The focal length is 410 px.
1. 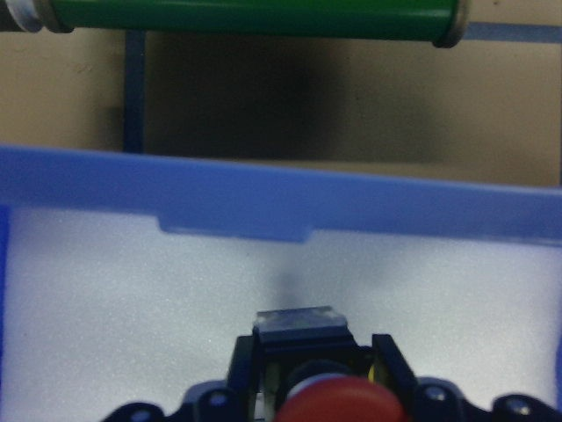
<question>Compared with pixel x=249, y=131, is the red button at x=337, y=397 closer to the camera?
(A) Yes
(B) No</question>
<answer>(A) Yes</answer>
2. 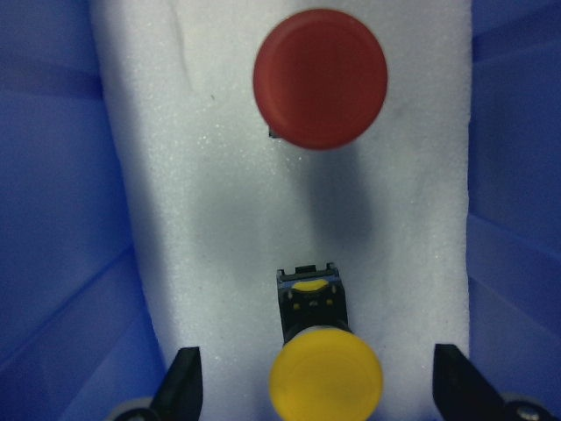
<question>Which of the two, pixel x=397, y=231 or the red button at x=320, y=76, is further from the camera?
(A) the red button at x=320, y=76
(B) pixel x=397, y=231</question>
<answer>(B) pixel x=397, y=231</answer>
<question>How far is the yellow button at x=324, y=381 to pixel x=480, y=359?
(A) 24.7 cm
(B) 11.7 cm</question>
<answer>(B) 11.7 cm</answer>
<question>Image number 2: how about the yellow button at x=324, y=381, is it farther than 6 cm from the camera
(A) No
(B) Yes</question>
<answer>(B) Yes</answer>
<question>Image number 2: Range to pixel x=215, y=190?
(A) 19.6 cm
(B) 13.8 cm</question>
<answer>(A) 19.6 cm</answer>
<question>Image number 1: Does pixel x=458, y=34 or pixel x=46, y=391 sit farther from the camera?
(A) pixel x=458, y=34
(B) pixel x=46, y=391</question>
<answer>(B) pixel x=46, y=391</answer>
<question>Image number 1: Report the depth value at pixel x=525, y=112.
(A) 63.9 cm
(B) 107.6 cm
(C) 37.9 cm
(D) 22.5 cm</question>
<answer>(D) 22.5 cm</answer>
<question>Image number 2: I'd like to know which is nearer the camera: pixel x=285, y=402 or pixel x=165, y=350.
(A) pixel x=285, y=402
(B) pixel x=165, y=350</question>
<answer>(A) pixel x=285, y=402</answer>
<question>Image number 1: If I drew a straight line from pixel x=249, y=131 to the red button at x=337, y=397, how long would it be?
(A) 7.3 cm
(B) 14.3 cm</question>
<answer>(B) 14.3 cm</answer>
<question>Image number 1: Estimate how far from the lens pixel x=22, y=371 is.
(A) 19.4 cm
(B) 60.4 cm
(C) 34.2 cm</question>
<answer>(A) 19.4 cm</answer>
